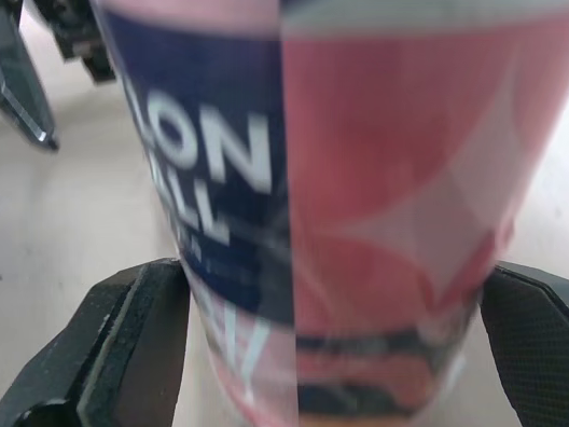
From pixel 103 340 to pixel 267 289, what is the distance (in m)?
0.025

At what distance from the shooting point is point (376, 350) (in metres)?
0.071

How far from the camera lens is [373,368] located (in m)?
0.073

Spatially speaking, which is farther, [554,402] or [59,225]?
[59,225]

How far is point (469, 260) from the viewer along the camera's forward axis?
0.227 ft

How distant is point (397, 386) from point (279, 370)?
24 mm

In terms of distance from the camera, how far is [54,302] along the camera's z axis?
128 millimetres

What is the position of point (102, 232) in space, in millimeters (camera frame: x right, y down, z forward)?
(-66, 7, 153)

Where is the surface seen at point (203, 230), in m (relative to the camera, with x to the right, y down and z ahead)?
(-0.012, 0.003, 0.063)

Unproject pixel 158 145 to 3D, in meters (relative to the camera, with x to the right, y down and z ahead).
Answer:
(-0.018, -0.010, 0.062)

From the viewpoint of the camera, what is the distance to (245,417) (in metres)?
0.097

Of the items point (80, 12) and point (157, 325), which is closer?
point (157, 325)

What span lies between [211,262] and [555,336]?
0.187ft

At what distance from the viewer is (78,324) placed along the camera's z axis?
6.4 cm

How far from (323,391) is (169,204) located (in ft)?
0.141

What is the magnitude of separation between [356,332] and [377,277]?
0.011 m

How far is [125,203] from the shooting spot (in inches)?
6.54

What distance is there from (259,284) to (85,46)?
14.9 centimetres

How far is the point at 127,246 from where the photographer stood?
0.146 metres

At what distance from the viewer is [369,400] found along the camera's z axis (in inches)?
3.07
